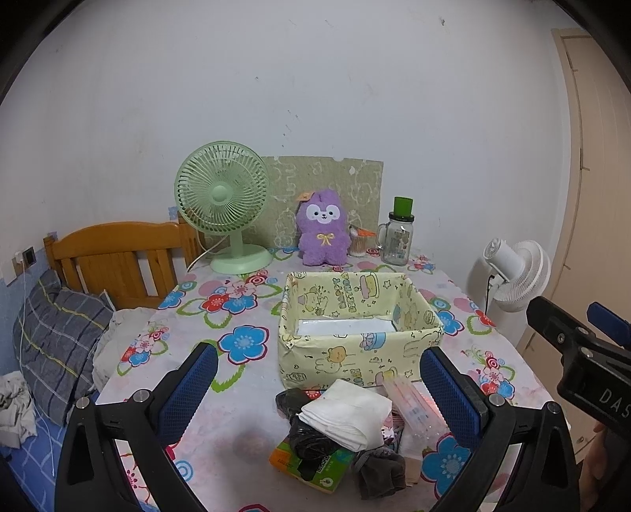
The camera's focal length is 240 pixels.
Input: Would the green lid at pixel (x=403, y=207) be farther from the viewpoint than the small cup at pixel (x=357, y=244)?
Output: no
Input: Distance from the grey sock at pixel (x=381, y=471) to the white floor fan at pixel (x=513, y=272)?
Output: roughly 81.9 cm
Input: Given the purple plush toy at pixel (x=323, y=232) and the grey sock at pixel (x=381, y=471), return the one farther from the camera.
Output: The more distant is the purple plush toy.
Input: depth of the wooden headboard at pixel (x=114, y=256) relative to the green packet at pixel (x=312, y=465), how much more
Output: Roughly 49.7 cm farther from the camera.
Input: Which of the two, pixel (x=173, y=312) or the folded white cloth at pixel (x=347, y=414), is further from the camera?
Output: pixel (x=173, y=312)
Input: Tell me the distance from the viewpoint to pixel (x=339, y=140).
Output: Estimated at 62.7 cm.
Input: What's the 3D distance the green desk fan at pixel (x=223, y=201) to the green packet at pixel (x=312, y=465)?
Output: Just about 47.9 cm.
Input: Give me the depth of the pale yellow cartoon-print box at pixel (x=357, y=355).
Output: Roughly 25.5 cm.
